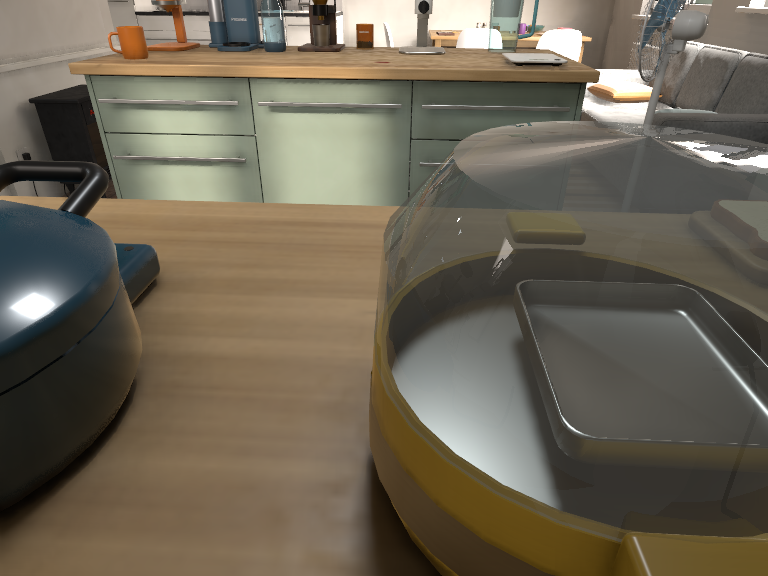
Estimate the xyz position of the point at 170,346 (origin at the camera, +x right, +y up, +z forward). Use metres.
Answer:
(-0.133, -0.036, 0.316)

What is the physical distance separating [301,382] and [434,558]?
0.13 m

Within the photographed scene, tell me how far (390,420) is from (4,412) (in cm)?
15.1

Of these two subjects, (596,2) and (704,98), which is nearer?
(704,98)

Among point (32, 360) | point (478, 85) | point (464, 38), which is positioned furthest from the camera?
point (464, 38)

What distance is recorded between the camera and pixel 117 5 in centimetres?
496.9

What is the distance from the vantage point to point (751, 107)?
2593mm

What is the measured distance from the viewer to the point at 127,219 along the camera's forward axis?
0.49 meters

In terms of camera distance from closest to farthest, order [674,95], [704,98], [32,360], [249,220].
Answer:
[32,360], [249,220], [704,98], [674,95]

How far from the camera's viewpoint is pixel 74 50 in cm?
321.1

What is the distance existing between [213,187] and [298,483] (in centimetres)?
165.6

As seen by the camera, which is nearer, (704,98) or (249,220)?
(249,220)

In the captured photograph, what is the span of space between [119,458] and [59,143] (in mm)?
3236

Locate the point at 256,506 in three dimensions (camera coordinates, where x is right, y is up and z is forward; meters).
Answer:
(-0.055, -0.094, 0.218)

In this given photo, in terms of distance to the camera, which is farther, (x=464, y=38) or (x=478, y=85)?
(x=464, y=38)

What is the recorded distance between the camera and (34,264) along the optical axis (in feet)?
0.73

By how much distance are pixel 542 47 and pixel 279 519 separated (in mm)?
4788

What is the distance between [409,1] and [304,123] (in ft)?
14.75

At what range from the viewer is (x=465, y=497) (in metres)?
0.16

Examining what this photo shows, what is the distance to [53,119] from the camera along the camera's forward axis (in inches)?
109.50

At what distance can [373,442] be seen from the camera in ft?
0.70

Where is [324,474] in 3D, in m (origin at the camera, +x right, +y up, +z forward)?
(-0.027, -0.086, 0.233)

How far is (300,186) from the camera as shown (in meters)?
1.71
